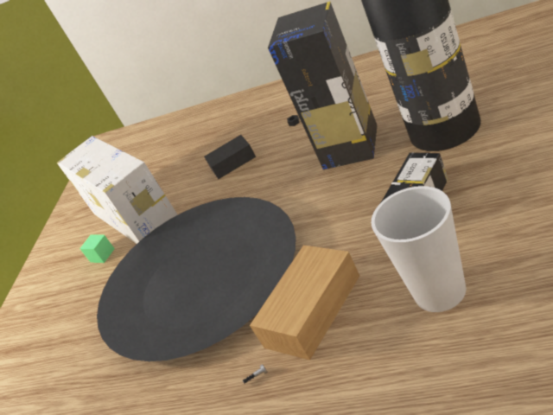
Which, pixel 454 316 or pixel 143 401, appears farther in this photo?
pixel 143 401

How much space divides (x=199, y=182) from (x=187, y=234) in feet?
0.402

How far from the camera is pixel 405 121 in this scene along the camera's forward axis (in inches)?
33.55

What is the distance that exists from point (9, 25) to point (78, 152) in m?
4.575

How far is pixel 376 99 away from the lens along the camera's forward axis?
0.989 m

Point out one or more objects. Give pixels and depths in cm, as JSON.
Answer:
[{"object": "cup", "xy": [424, 253], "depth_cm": 60.9}]

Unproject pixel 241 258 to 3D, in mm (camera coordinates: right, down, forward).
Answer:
(-41, 60, 835)

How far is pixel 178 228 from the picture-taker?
91.9 centimetres

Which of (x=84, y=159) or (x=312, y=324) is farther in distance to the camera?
(x=84, y=159)

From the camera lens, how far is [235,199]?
910mm

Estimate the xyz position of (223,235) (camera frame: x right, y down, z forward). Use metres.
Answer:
(-0.066, 0.035, 0.884)

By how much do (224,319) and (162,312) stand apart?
0.097 m

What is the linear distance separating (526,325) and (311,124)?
0.366 meters

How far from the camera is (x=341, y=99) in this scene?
0.837m

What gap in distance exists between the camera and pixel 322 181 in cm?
89.3

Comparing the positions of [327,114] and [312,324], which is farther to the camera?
[327,114]

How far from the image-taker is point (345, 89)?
32.56 inches

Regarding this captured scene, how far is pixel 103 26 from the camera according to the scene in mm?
1268
